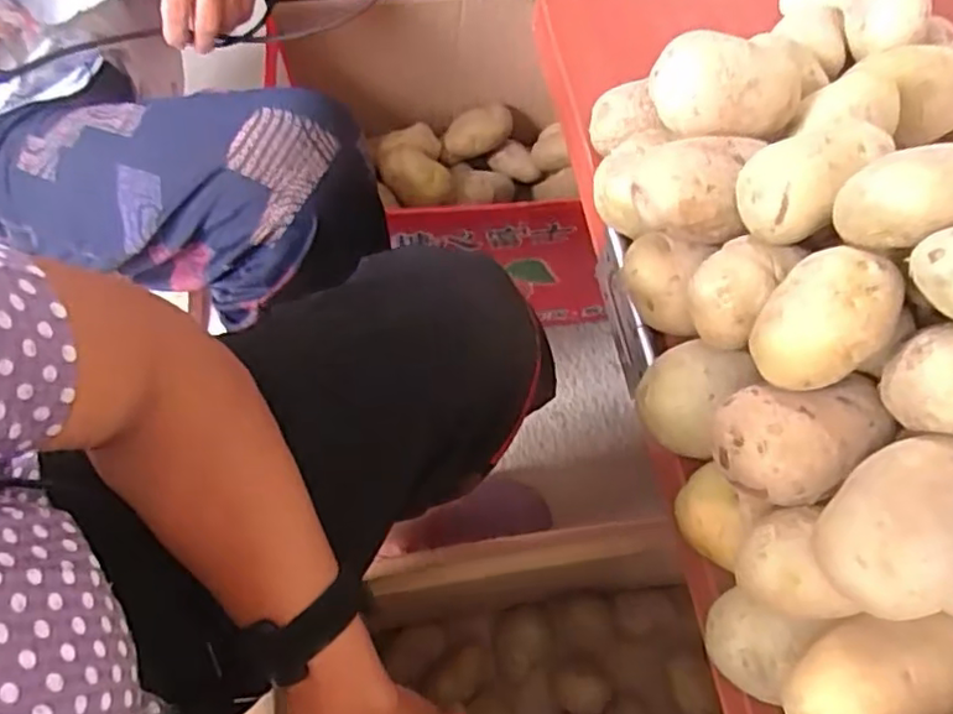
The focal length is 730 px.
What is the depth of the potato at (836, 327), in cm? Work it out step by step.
Edges: (755, 320), (902, 320)
Real size ≈ 6.6 cm
Size in pixels = 902 − 755 = 147 px
Distance = focal length × real size ÷ size in pixels = 730 × 6.6 ÷ 147 = 32.8 cm
